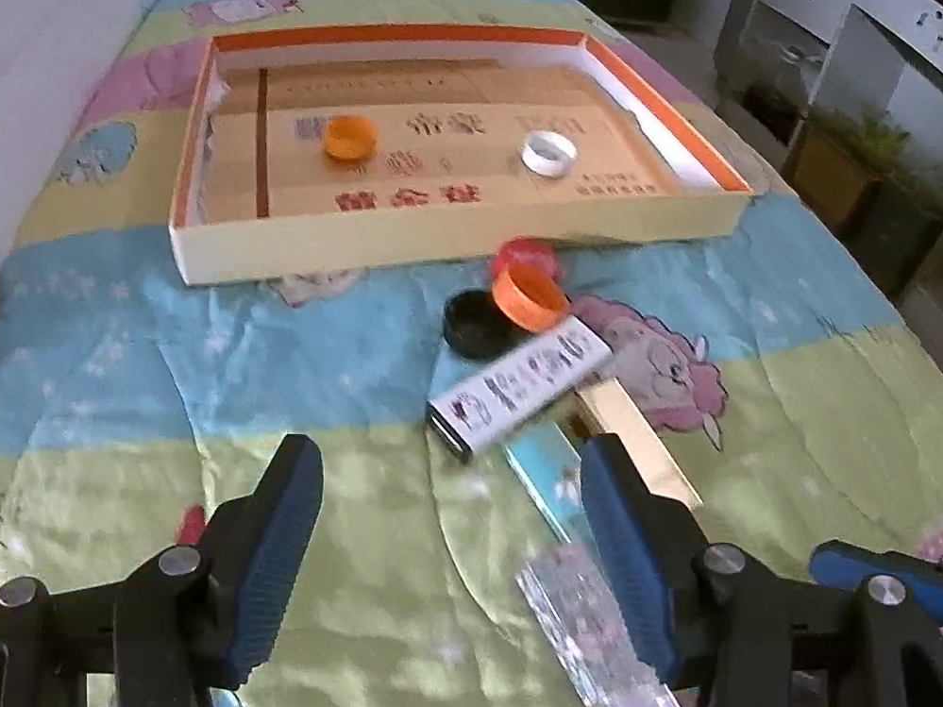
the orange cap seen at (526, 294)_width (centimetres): 3.0
